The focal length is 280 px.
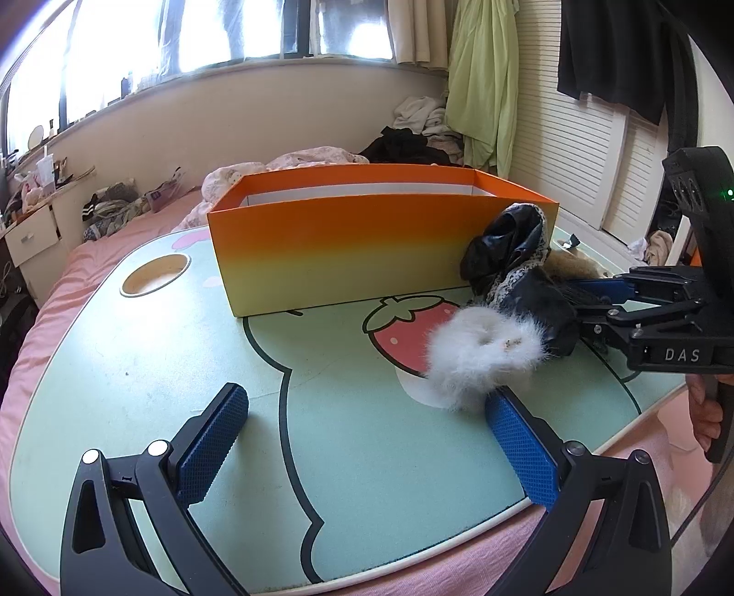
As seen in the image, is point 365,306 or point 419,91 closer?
point 365,306

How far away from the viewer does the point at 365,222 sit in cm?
14.7

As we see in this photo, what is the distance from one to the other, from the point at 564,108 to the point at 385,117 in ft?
2.76

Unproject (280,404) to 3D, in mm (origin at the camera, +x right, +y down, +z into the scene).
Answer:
(-39, 46, 124)

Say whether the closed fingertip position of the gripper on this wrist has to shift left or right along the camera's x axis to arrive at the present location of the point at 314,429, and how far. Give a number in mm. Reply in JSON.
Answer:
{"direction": "left", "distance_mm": 21}

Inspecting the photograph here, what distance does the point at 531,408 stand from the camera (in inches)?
4.59

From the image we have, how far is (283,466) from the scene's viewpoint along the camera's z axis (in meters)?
0.10

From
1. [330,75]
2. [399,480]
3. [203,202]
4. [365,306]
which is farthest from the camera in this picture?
[330,75]

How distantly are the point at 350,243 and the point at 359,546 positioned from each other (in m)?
0.14

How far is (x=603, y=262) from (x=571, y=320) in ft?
0.80

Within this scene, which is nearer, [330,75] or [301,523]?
[301,523]

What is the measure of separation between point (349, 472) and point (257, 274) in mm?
115

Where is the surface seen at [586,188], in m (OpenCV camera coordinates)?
(0.790, -0.421, 0.702)

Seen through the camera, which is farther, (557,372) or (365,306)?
(365,306)

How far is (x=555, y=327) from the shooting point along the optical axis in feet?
0.39

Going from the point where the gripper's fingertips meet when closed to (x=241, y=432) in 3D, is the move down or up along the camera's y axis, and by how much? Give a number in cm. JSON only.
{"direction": "down", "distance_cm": 2.1}

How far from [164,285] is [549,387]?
0.29m

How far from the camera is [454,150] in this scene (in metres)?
1.11

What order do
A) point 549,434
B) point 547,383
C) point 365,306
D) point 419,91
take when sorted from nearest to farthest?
1. point 549,434
2. point 547,383
3. point 365,306
4. point 419,91

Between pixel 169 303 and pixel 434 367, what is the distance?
0.20 metres

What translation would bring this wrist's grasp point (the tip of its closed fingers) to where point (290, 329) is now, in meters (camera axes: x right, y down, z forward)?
(-0.043, -0.022, 0.033)

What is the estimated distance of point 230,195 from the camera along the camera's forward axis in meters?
0.18

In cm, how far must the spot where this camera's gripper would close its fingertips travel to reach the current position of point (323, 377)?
2.1

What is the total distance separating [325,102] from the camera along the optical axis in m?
1.03

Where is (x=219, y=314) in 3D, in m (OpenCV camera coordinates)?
(-0.098, 0.004, 0.176)

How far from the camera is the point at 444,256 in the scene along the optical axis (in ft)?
0.57

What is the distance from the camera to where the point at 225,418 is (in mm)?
93
